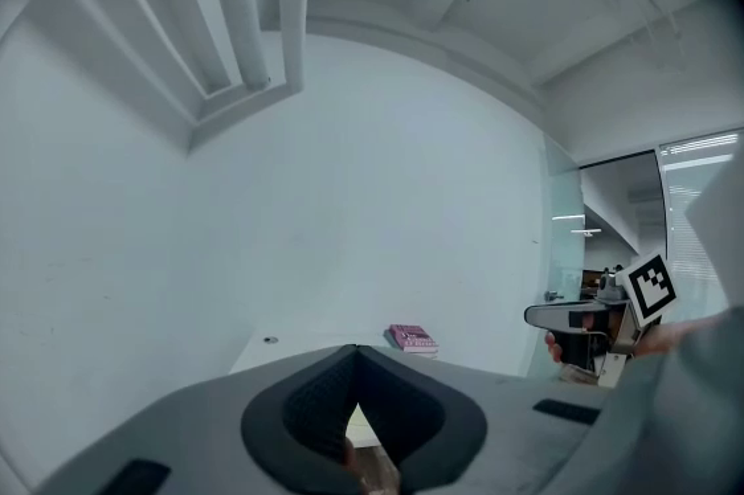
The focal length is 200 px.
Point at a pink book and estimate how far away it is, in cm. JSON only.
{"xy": [408, 336], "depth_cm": 86.9}
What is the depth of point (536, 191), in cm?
132.6
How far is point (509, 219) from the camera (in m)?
1.235
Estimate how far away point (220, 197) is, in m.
0.837
